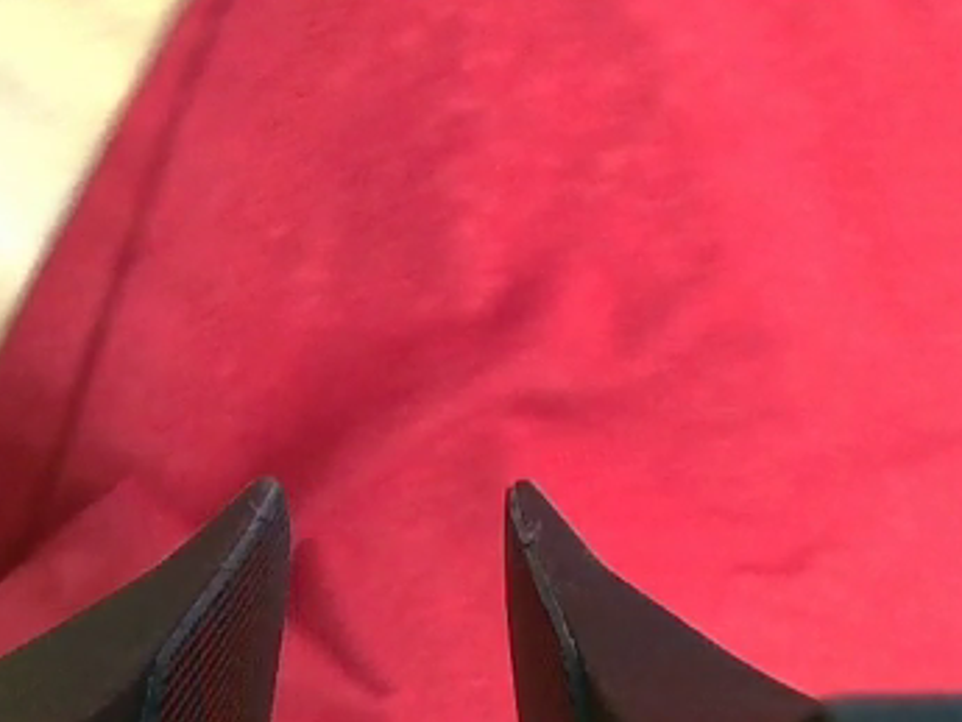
To grab the red cloth near <748, 121>, do I steer left or right?
=> Pretty sure it's right.
How far past the fingertips, in the pointing direction, is the red cloth near <748, 121>?
=> Approx. 15.5 centimeters.
